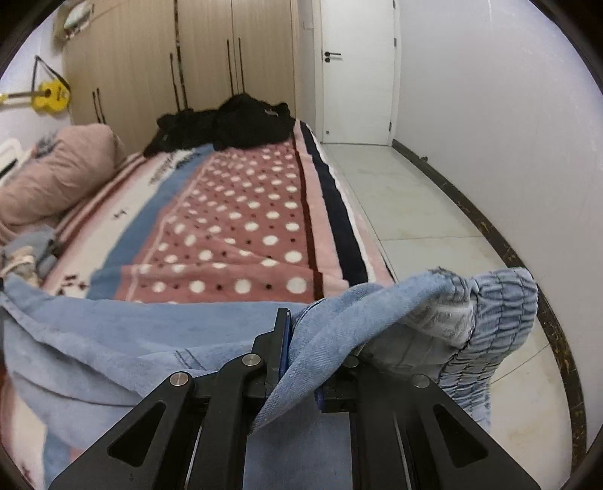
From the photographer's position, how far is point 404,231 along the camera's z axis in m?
1.16

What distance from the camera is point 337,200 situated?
1.266ft

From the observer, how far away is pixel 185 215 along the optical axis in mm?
371

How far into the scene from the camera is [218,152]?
61.9cm

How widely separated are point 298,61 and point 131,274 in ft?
5.60

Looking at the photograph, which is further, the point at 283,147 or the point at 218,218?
the point at 283,147

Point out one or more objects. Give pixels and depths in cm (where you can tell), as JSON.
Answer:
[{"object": "elastic waistband", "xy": [498, 320]}, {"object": "floor", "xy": [415, 196], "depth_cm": 142.5}, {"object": "bed blanket", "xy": [234, 226], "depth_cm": 33.1}]

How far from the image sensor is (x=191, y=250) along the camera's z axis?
300mm

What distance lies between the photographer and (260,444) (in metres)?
0.13

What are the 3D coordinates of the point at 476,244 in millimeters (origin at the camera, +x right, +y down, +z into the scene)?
(1043, -73, 1053)

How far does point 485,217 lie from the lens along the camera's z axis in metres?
1.07

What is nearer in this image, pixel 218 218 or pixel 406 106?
pixel 218 218

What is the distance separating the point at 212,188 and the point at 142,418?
1.491ft

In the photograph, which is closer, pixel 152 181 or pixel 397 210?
pixel 152 181

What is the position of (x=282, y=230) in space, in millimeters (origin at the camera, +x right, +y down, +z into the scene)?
(-19, -35, 319)

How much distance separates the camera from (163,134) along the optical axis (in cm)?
74.1

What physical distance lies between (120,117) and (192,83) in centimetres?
69.6

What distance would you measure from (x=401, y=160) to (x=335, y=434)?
2280mm
